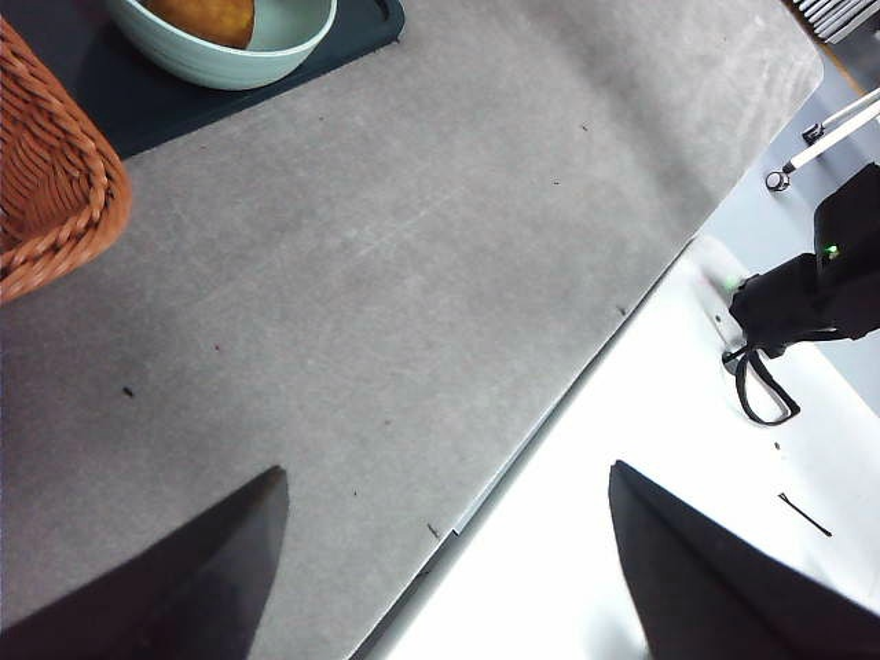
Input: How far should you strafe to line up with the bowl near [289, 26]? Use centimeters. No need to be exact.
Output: Maybe 9 centimeters left.
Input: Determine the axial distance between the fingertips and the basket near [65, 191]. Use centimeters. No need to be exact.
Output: 14 centimeters ahead.
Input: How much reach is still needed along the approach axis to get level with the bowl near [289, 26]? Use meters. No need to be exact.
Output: 0.29 meters forward.
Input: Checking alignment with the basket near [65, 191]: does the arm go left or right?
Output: From what I can see, left.
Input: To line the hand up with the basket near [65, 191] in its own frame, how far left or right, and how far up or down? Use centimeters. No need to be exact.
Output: The gripper should go 15 centimeters left and 4 centimeters up.
